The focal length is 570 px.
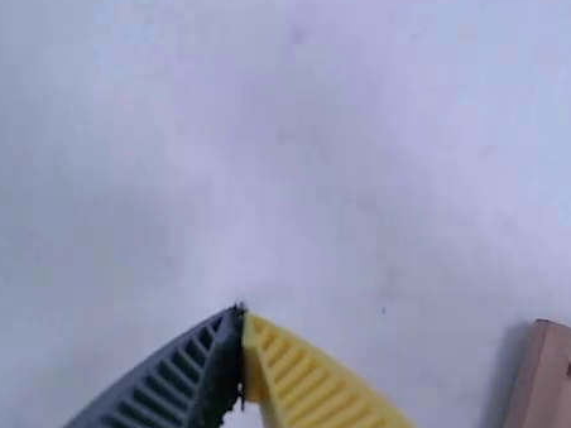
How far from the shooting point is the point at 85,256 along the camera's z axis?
163mm

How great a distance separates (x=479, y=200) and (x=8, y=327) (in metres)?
0.142

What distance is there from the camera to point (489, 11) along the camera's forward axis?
7.30 inches

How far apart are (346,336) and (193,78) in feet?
0.293

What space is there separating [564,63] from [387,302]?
9.6 centimetres

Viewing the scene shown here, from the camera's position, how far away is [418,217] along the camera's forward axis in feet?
0.567

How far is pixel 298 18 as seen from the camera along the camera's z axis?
179mm

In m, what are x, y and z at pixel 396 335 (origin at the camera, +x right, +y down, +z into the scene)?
(0.032, 0.036, 0.167)

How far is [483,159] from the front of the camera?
0.178 meters

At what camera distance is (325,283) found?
0.167 meters

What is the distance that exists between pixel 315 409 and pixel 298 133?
98mm

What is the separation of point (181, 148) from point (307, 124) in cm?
3.9

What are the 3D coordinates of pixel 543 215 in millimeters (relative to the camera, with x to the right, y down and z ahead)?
(79, 0, 177)

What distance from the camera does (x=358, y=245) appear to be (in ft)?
0.557

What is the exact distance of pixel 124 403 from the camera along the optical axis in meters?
0.092

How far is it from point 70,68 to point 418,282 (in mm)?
122

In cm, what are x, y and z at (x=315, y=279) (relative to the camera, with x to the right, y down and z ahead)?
(0.9, 1.9, 16.7)

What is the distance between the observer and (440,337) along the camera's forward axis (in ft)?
0.551
